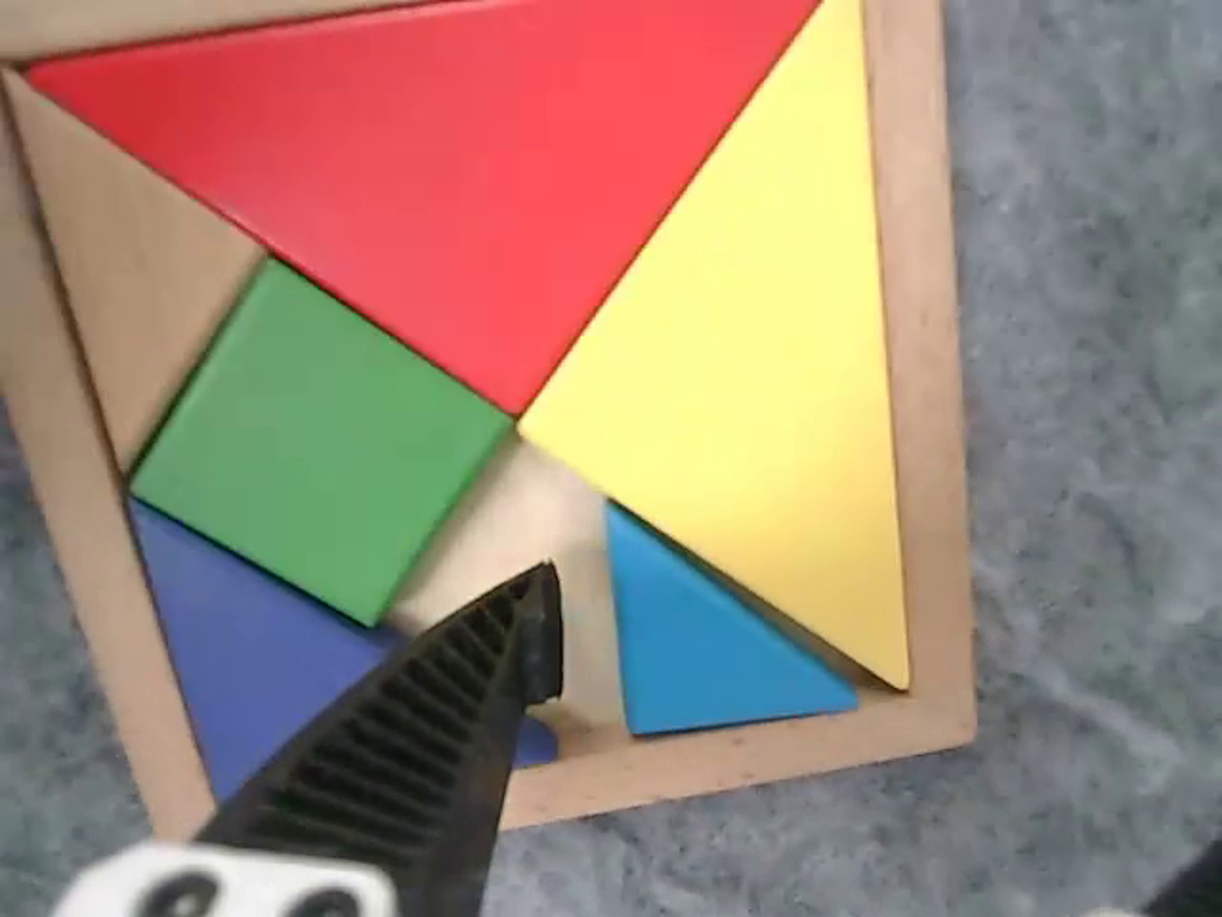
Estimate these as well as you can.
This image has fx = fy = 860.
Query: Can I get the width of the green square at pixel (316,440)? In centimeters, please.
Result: 3.9 cm
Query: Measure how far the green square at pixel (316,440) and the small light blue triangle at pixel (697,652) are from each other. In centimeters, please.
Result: 6.3 cm
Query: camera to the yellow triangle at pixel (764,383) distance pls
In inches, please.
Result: Around 4.9 in.
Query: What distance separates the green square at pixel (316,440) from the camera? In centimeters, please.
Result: I'd estimate 12.1 cm.
